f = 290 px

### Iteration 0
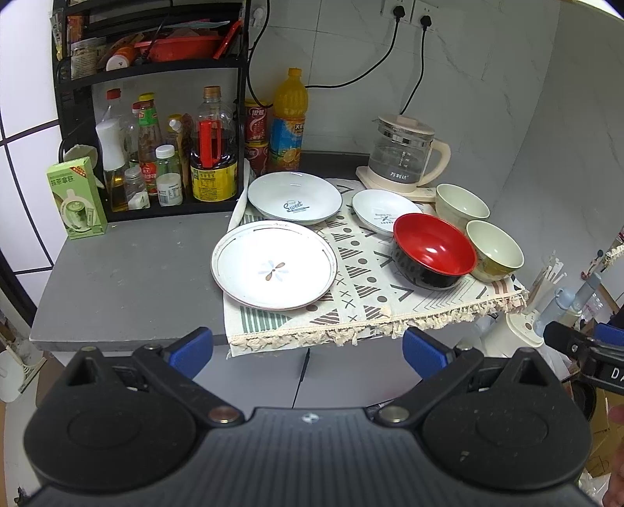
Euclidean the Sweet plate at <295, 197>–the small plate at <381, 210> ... 7.7 inches
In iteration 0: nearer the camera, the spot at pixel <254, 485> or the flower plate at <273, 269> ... The spot at pixel <254, 485>

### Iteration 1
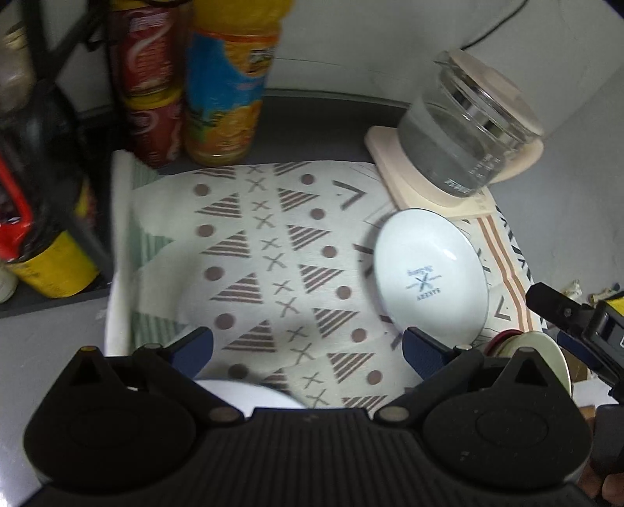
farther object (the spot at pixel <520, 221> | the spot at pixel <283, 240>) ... The spot at pixel <520, 221>
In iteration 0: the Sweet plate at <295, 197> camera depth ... 25.0 inches

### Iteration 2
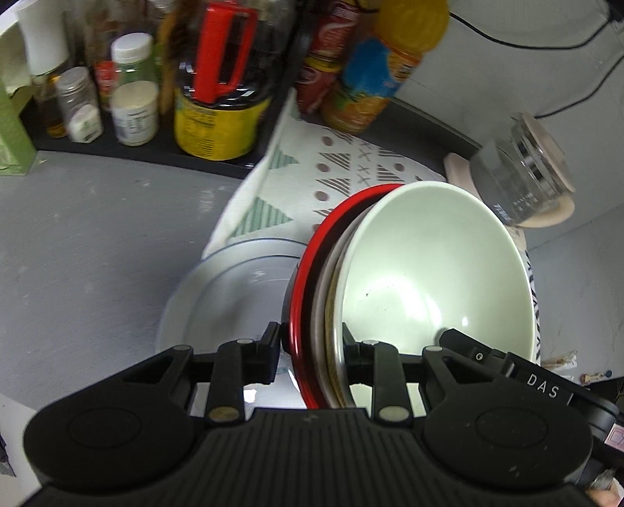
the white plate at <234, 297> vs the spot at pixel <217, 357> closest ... The spot at pixel <217, 357>
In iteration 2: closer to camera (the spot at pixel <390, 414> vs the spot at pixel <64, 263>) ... The spot at pixel <390, 414>
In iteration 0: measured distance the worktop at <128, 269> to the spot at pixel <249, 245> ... 8.6 inches
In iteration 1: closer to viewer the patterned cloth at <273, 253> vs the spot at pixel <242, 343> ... The spot at pixel <242, 343>
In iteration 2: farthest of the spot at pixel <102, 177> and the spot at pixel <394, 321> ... The spot at pixel <102, 177>
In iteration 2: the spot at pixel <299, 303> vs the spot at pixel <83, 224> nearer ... The spot at pixel <299, 303>
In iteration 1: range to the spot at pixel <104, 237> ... 7.1 inches
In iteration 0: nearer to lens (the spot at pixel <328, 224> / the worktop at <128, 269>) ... The worktop at <128, 269>
